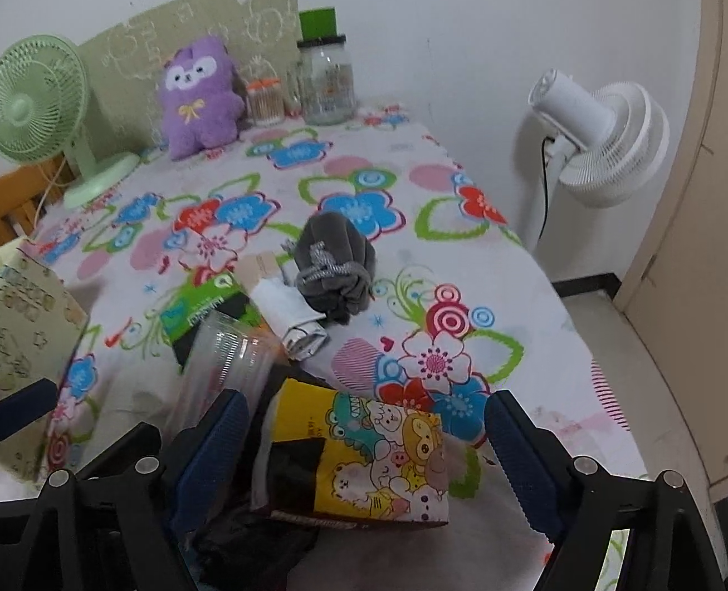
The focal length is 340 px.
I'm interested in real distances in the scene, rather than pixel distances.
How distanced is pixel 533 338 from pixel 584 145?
53.9 centimetres

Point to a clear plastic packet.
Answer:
[224,362]

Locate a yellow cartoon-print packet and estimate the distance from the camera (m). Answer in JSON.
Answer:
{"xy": [369, 454], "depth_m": 0.114}

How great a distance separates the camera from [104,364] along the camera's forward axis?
197 mm

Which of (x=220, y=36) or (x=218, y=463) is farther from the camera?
(x=220, y=36)

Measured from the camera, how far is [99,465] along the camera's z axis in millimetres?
84

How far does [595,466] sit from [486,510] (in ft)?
0.28

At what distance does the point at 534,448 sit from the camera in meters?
0.07

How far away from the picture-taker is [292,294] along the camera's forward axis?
0.644 ft

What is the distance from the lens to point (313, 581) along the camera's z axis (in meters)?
0.11

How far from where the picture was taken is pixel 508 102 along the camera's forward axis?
605mm

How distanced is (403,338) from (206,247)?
0.19 meters

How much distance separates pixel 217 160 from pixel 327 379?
389 mm

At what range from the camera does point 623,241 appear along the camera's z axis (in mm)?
951

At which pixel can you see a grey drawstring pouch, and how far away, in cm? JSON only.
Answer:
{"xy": [334, 266], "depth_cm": 18.7}

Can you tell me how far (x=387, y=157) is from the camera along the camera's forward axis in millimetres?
376

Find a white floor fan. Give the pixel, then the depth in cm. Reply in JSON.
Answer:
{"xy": [601, 143], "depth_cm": 46.8}

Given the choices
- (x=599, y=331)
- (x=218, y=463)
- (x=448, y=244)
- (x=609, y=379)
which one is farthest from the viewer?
(x=599, y=331)

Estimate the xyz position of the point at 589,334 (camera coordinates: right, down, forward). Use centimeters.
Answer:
(80.6, 13.5, 103.5)

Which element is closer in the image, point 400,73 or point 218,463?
point 218,463

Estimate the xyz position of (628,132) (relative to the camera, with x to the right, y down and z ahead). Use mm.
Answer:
(451, -283, 408)
